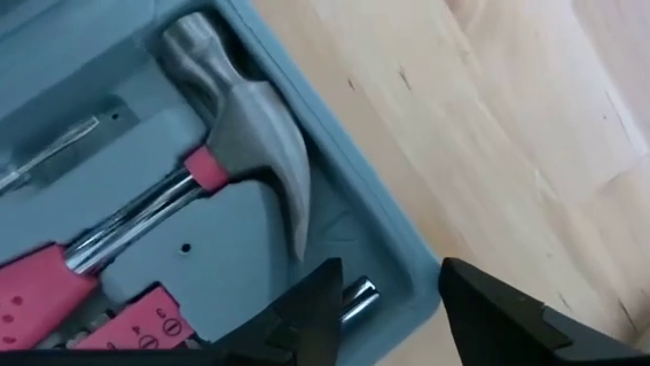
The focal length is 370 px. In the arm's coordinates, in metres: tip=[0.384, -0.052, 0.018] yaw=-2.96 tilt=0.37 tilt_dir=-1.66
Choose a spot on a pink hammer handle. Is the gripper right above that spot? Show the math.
Pink hammer handle: pixel (39, 290)
Going straight down, the gripper lands at: (385, 264)
Error right in the image ~ -0.101 m
Error up in the image ~ -0.005 m
Image right, in the arm's axes = (cos(yaw), sin(yaw)) = (cos(-2.96), sin(-2.96)) = (-0.984, -0.181)
Image up, in the arm's axes = (-sin(yaw), cos(yaw)) = (0.181, -0.984)
Move = error right * image right + error up * image up = -0.101 * (-0.984, -0.181) + (-0.005) * (0.181, -0.984) = (0.098, 0.023) m
Target = tip + move = (0.384, -0.052) + (0.098, 0.023) = (0.482, -0.029) m
Length of the move = sqrt(0.098**2 + 0.023**2) = 0.101 m
Lined up (within 0.02 m)? 0.101 >= 0.02, so no
